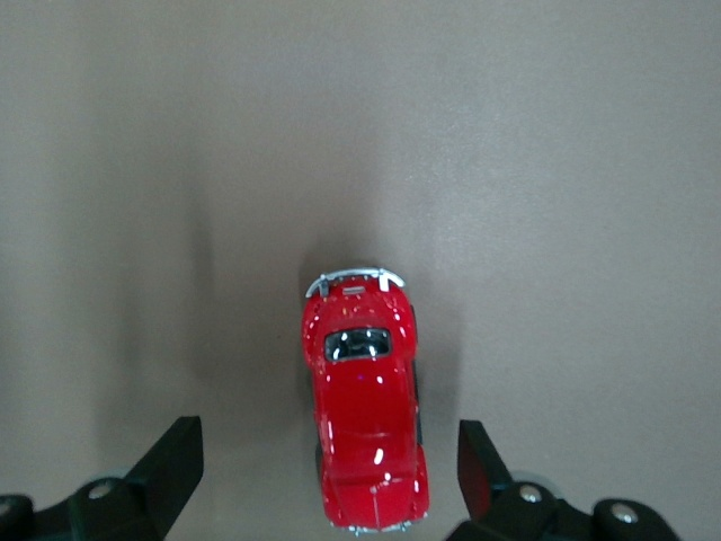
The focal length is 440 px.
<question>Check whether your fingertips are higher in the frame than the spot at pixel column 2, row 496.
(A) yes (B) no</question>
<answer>(A)</answer>
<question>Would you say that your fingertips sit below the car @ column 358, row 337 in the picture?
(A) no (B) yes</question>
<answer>(B)</answer>
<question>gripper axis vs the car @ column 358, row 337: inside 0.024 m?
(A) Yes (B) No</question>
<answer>(B)</answer>
